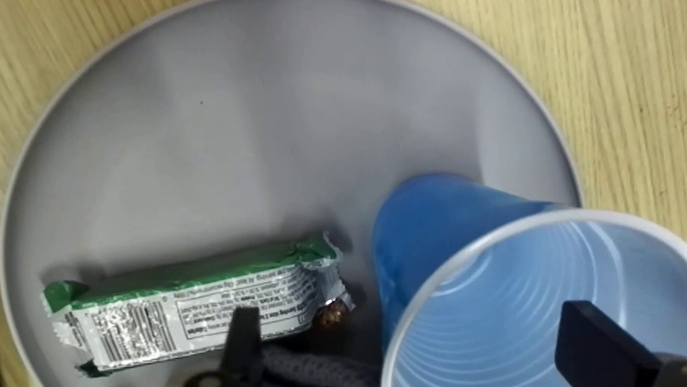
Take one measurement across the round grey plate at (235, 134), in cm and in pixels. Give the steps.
Actual size ~ 23.8 cm
Edges: (2, 227), (560, 137)
Size in pixels = sqrt((560 - 2)**2 + (227 - 137)**2) = 565 px
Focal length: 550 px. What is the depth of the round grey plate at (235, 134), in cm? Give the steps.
Depth = focal length * actual size / size in pixels = 550 * 23.8 / 565 = 23.2 cm
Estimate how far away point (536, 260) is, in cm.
22.7
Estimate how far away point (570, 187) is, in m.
0.241
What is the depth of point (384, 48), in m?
0.221
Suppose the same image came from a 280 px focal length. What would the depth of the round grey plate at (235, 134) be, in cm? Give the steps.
Depth = focal length * actual size / size in pixels = 280 * 23.8 / 565 = 11.8 cm
